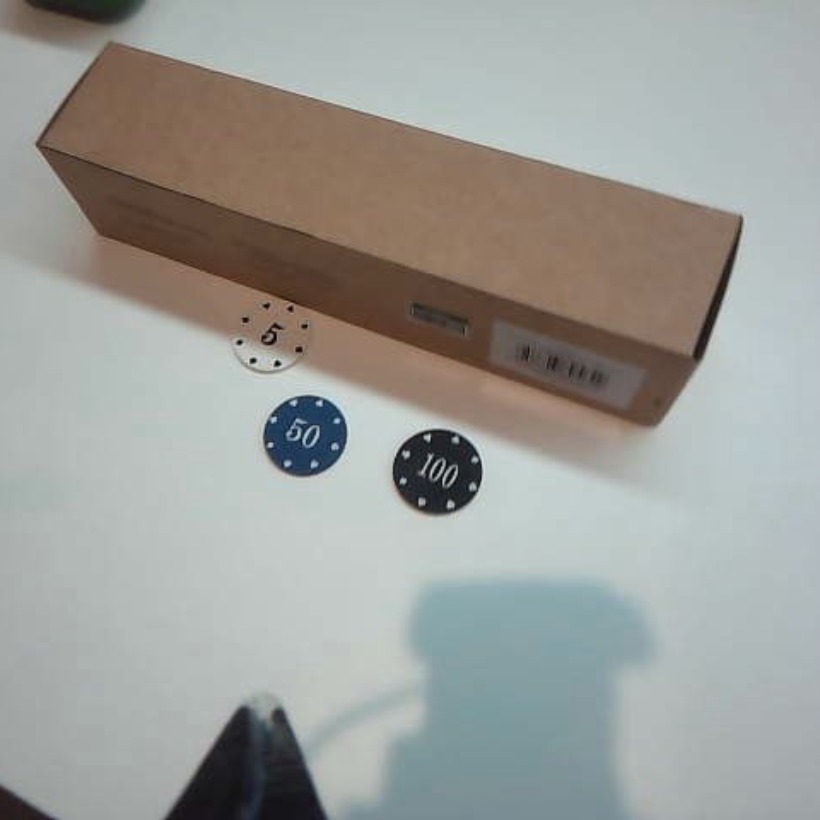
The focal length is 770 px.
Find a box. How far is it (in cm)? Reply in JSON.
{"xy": [571, 282], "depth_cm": 28.8}
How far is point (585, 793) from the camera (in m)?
0.289
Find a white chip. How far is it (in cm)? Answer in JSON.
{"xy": [272, 332], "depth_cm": 37.2}
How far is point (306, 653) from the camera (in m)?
0.321
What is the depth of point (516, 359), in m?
0.329
